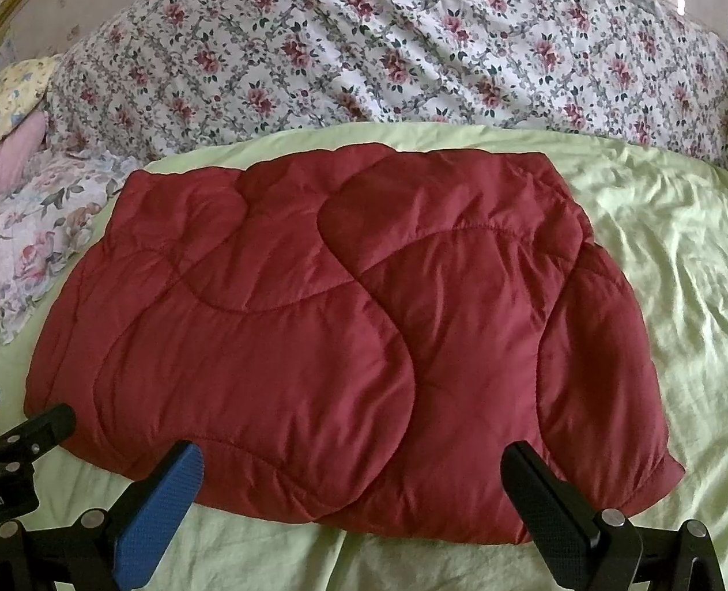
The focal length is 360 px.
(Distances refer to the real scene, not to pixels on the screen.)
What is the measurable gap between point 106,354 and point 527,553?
0.297m

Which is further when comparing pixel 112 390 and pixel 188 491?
pixel 112 390

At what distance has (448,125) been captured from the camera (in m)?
0.492

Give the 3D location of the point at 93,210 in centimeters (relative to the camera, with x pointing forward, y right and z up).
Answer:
(50.9, -49.8, 17.8)

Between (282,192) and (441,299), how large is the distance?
0.547ft

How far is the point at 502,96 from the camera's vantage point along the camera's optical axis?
0.455 metres

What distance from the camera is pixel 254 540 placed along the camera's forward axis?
185mm

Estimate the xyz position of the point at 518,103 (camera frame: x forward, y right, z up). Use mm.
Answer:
(456, 238, 304)

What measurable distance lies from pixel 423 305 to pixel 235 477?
13.1 centimetres

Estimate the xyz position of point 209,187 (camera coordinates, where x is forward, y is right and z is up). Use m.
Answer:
(0.303, -0.144, 0.106)

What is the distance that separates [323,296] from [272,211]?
0.336 ft

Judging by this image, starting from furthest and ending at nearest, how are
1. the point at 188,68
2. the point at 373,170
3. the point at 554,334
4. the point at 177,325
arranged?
the point at 188,68, the point at 373,170, the point at 177,325, the point at 554,334

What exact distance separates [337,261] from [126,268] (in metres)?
0.184

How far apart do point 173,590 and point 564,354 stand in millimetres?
294

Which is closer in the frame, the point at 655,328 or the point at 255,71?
the point at 655,328

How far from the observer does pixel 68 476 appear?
0.697 feet

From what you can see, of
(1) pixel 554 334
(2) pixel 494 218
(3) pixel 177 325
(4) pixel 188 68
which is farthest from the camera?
(4) pixel 188 68

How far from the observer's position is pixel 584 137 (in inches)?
17.89

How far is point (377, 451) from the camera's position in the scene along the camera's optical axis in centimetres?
14.4

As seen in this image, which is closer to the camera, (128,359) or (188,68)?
(128,359)

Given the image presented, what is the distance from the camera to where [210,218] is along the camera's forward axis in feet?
0.887

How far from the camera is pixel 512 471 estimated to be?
0.089 meters

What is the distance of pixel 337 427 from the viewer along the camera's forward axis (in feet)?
0.494
